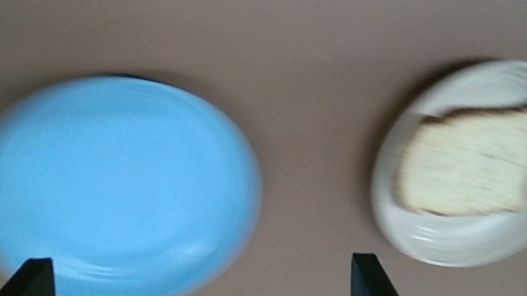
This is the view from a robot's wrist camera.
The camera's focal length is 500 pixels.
Counting only the direction the gripper points, the bread slice is ahead of the jaw tips by 26.3 cm.
Relative to the jaws, the side-to-side position of the bread slice is 21.0 cm right.
To line the gripper up with the blue plate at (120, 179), it needs to move 8.0 cm left.
The blue plate is at a depth of 38.5 cm.
